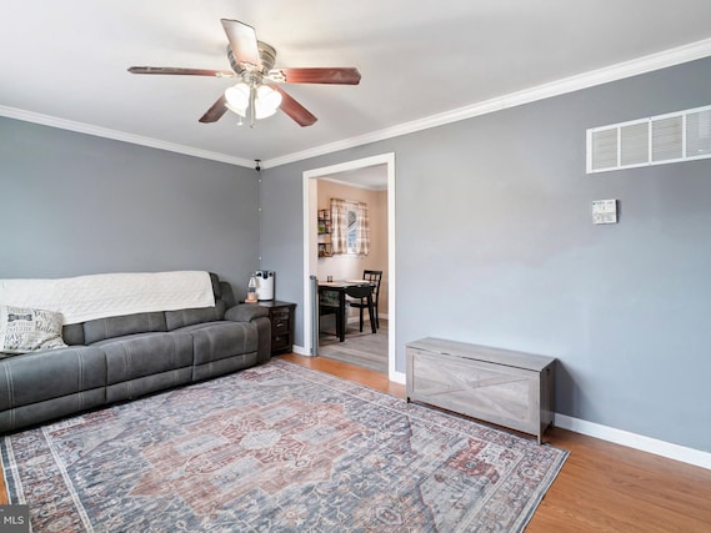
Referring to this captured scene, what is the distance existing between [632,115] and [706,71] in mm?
391

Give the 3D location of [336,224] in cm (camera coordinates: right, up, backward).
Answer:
(-33, 73, -639)

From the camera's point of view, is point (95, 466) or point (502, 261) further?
point (502, 261)

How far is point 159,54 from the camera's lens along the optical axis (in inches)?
91.1

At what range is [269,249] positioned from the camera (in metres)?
5.07

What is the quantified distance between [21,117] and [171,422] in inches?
118

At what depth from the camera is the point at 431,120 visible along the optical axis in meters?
3.46

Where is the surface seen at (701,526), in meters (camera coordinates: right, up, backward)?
(1.61, -1.21, -1.80)

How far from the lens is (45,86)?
272 centimetres

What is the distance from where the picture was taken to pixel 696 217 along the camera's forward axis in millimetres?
2355

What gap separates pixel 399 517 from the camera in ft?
5.88

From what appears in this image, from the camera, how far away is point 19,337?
2757 mm

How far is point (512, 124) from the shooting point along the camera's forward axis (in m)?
3.02

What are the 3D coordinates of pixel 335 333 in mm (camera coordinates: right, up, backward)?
(-322, -1055, -5836)

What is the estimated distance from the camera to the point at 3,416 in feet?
7.94

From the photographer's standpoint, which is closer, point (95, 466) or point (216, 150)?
point (95, 466)

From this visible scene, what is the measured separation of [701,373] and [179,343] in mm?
3848

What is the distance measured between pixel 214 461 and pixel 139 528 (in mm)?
581

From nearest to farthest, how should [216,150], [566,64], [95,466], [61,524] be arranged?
[61,524] → [95,466] → [566,64] → [216,150]

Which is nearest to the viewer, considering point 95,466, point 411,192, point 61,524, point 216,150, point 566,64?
point 61,524

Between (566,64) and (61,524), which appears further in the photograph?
(566,64)

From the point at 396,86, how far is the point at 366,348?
327 cm

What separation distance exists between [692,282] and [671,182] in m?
0.63
